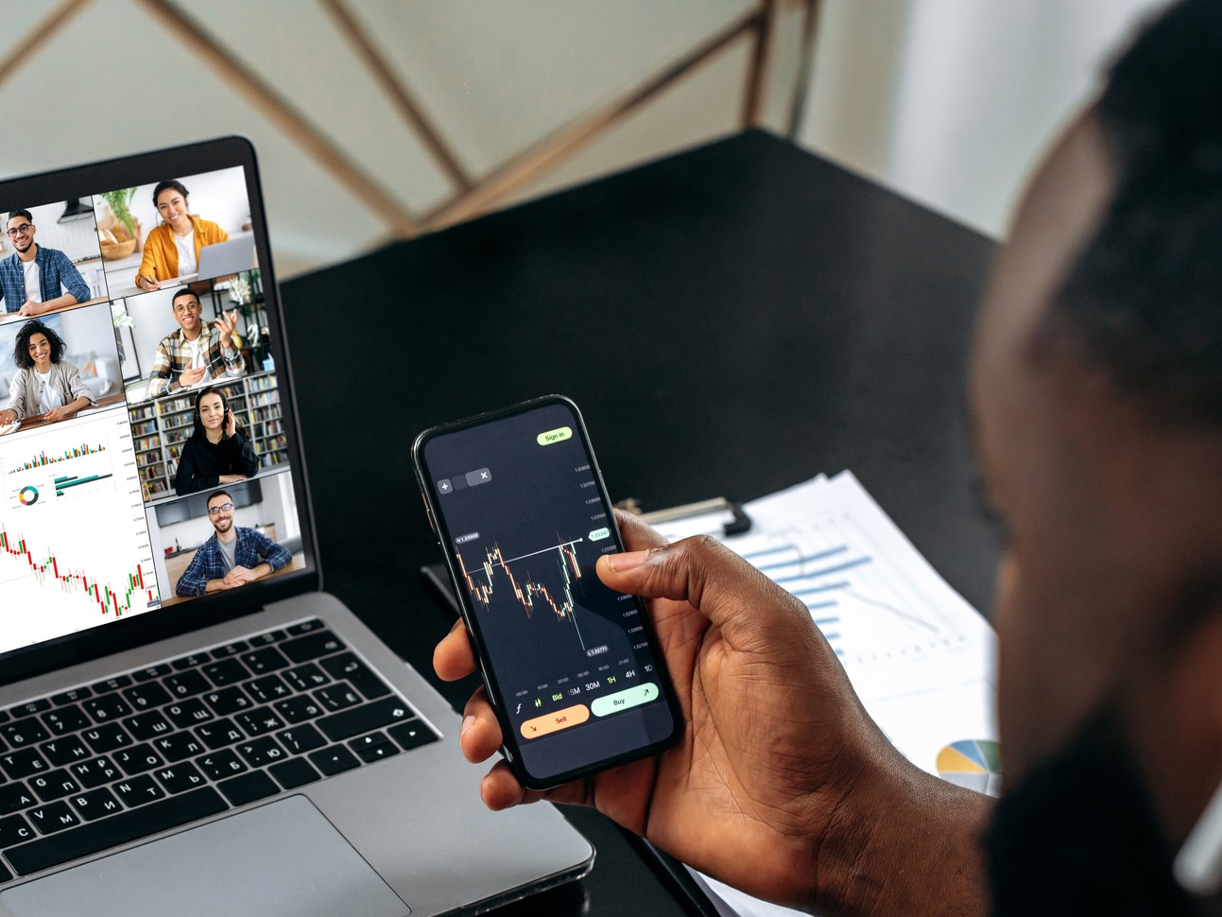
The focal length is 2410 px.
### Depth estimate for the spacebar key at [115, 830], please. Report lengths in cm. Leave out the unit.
95.3

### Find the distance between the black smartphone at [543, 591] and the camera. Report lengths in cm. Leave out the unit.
96.3

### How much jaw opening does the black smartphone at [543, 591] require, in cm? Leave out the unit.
7.0

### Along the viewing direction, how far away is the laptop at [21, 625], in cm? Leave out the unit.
101.8

